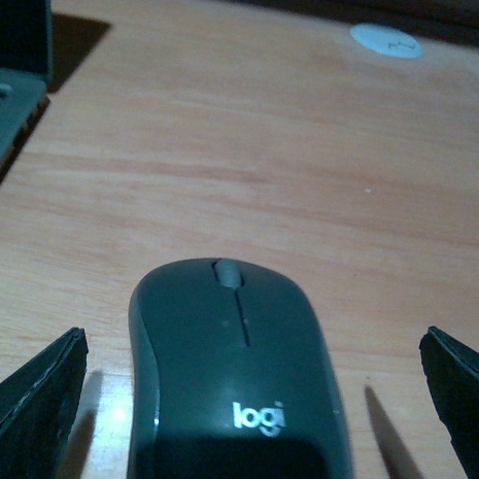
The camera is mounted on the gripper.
<question>The mouse near (237, 382) or the small flat white disc near (386, 39): which one is nearer the fingertips? Return JSON.</question>
<answer>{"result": "mouse"}</answer>
